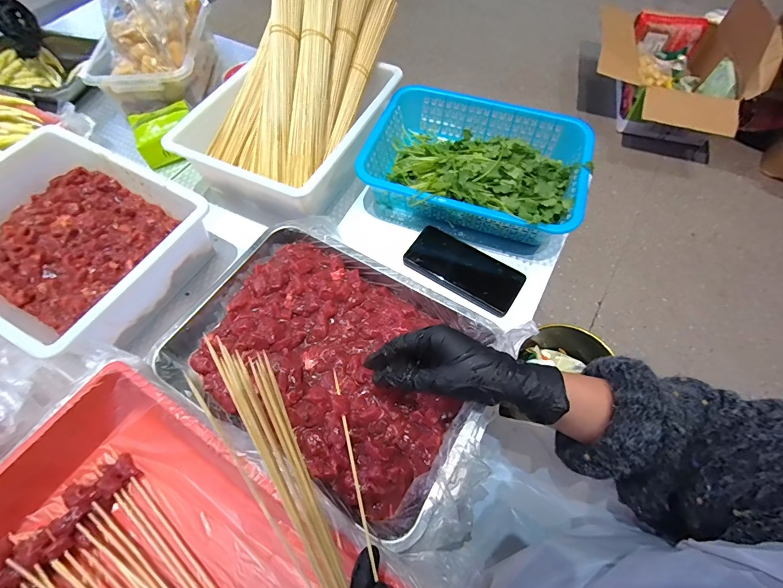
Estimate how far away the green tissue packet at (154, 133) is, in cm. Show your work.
Edges: (130, 126), (189, 108)
True size parallel to the image plane ≈ 10.3 cm
Size in pixels = sqrt((189 - 130)^2 + (126 - 108)^2) = 62 px
Focal length ≈ 370 px
Distance from the camera = focal length * true size / size in pixels = 370 * 10.3 / 62 = 61.5 cm
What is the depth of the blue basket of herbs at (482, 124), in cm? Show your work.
Edges: (362, 148), (588, 195)
True size parallel to the image plane ≈ 35.1 cm
Size in pixels = sqrt((588 - 362)^2 + (195 - 148)^2) = 231 px
Distance from the camera = focal length * true size / size in pixels = 370 * 35.1 / 231 = 56.2 cm
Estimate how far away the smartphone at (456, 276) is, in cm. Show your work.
Edges: (414, 241), (515, 298)
True size parallel to the image plane ≈ 16.3 cm
Size in pixels = sqrt((515 - 414)^2 + (298 - 241)^2) = 116 px
Distance from the camera = focal length * true size / size in pixels = 370 * 16.3 / 116 = 52.0 cm
